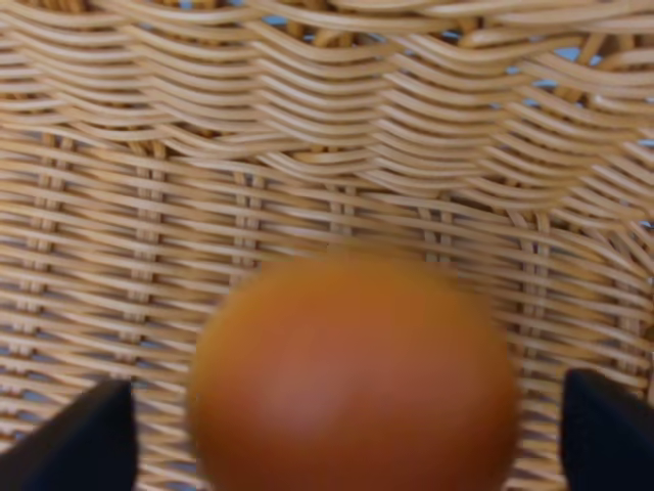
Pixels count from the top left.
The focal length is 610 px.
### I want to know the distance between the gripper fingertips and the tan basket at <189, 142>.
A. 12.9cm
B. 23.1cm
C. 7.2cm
C.

